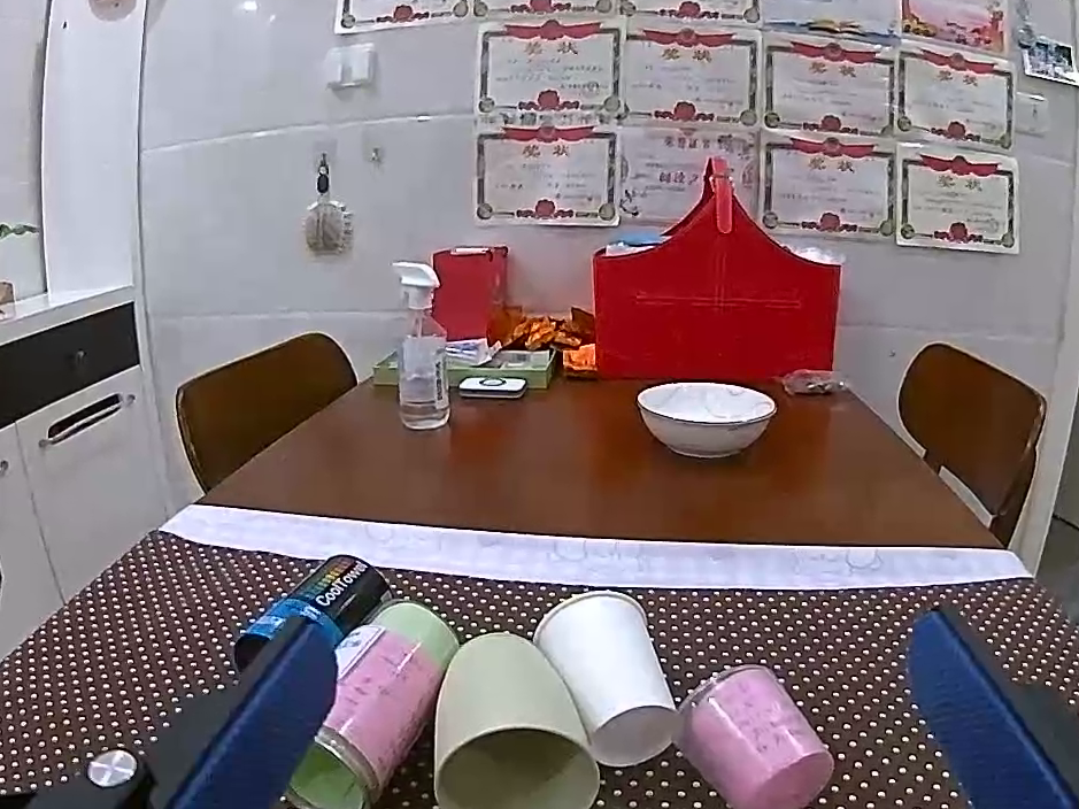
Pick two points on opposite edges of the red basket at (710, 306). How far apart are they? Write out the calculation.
Physical size ≈ 41.1 cm
Edges: (594, 269), (840, 269)
Apparent size = 840 - 594 = 246 px
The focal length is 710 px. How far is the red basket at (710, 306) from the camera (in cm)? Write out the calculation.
Depth = focal length * physical size / apparent size = 710 * 41.1 / 246 = 118.6 cm
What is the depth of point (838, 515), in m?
0.682
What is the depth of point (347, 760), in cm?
29.0
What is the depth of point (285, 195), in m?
1.308
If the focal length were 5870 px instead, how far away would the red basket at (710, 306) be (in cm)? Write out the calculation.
Depth = focal length * physical size / apparent size = 5870 * 41.1 / 246 = 980.7 cm
